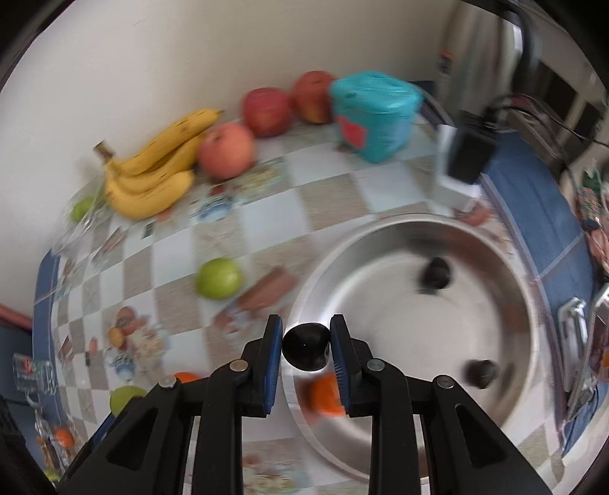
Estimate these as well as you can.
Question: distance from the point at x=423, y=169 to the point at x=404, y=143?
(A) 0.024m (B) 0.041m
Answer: (B)

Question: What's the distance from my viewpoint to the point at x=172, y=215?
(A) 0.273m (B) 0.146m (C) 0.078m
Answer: (A)

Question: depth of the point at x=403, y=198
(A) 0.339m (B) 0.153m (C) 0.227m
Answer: (C)

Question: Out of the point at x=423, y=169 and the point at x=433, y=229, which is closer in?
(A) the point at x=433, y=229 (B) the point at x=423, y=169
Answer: (A)

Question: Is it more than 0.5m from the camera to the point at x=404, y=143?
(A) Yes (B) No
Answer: (B)

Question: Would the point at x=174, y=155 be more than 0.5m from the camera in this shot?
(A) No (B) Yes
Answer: (A)

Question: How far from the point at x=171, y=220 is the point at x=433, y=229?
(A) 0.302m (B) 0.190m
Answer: (A)

